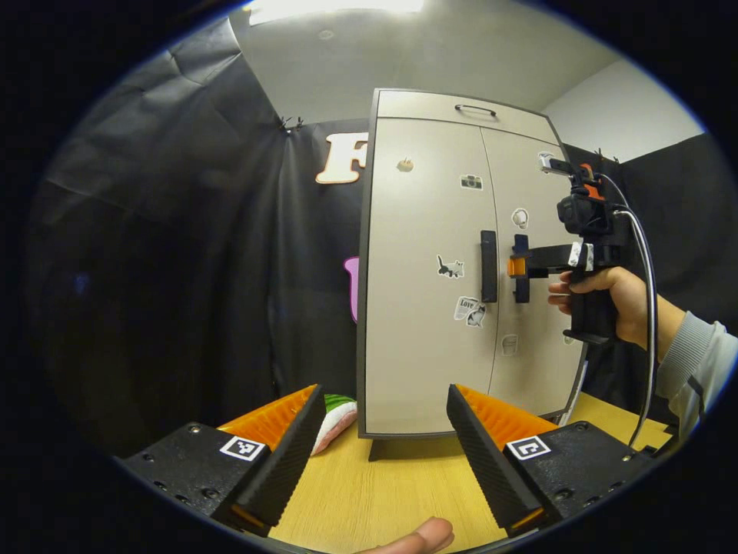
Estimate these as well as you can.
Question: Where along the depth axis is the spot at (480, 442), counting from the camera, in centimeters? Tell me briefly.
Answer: The camera is separated from the spot at (480, 442) by 7.4 centimeters.

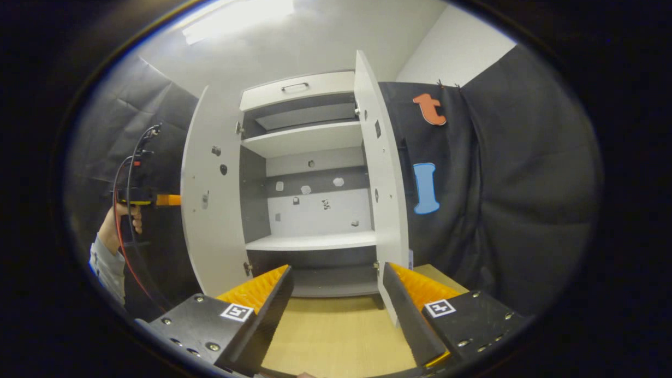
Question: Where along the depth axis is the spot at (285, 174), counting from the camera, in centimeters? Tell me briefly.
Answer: The camera is separated from the spot at (285, 174) by 86.7 centimeters.

